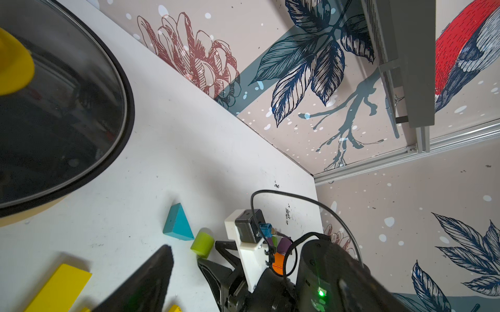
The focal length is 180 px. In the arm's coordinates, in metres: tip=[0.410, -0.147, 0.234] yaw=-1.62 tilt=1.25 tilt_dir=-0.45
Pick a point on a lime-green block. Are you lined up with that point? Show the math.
Lime-green block: at (202, 245)
Where the gripper would land if lowered straight down: (111, 267)
Gap right in the image ≈ 0.118 m
Gap up in the image ≈ 0.034 m
Image right, in the arm's axes = (cos(yaw), sin(yaw)) = (cos(-1.62), sin(-1.62)) = (-0.049, -0.999)
Image up, in the arm's axes = (-sin(yaw), cos(yaw)) = (0.999, -0.049)
Move = gap right × image right + gap up × image up = 0.118 × (-0.049, -0.999) + 0.034 × (0.999, -0.049) = (0.028, -0.120) m
Goal = tip + move = (0.410, -0.147) + (0.028, -0.120) = (0.438, -0.267) m
Length of the move = √(0.028² + (-0.120)²) = 0.123 m
Lined up (within 0.02 m)? 0.123 ≥ 0.02, so no
